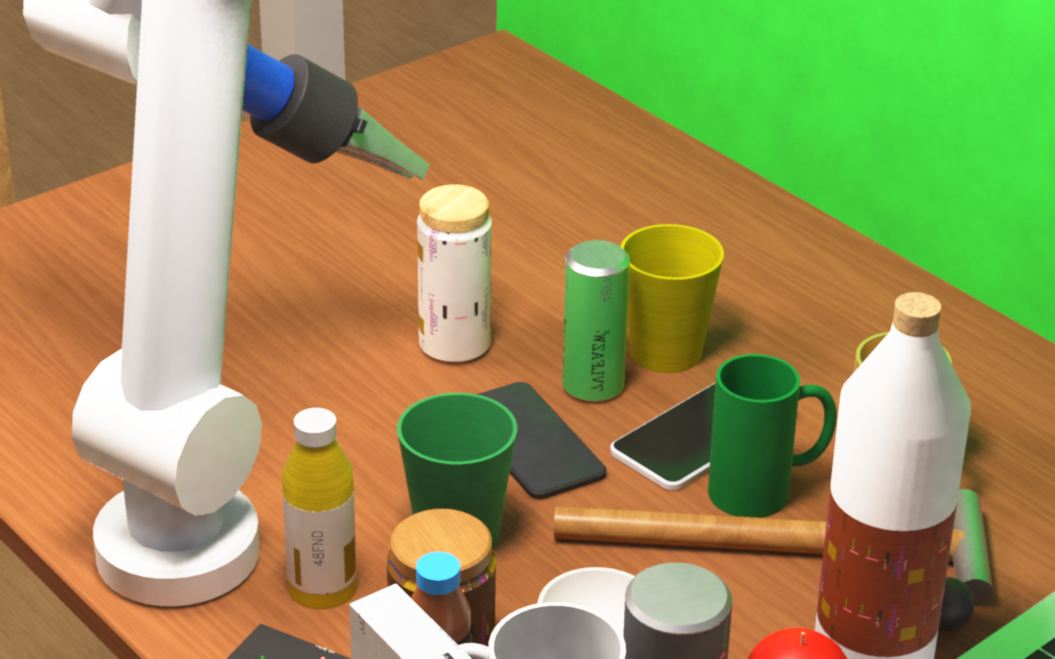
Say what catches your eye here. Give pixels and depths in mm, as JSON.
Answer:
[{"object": "bottle", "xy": [894, 493], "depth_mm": 1577}]

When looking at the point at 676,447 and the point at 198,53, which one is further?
the point at 676,447

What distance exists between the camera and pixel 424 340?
79.53 inches

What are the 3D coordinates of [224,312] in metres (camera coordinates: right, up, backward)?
(-0.219, 0.012, -1.689)

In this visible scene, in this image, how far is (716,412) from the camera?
1.821 meters

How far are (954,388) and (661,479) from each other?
372mm

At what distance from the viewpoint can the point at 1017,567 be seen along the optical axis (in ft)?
5.924

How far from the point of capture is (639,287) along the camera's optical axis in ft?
6.448

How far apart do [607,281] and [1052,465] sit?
1.296 ft

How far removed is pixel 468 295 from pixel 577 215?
28.1cm

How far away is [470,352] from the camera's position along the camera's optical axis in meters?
2.014

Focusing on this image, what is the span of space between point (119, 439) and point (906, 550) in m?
0.568

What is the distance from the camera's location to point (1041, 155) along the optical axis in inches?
78.53

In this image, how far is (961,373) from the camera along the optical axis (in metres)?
2.021

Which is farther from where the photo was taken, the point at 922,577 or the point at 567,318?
the point at 567,318

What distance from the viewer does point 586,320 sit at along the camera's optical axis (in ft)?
6.325

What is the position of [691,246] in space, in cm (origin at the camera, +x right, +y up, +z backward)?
(14.1, 7.2, -201.9)

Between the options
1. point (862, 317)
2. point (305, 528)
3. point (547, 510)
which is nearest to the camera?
point (305, 528)
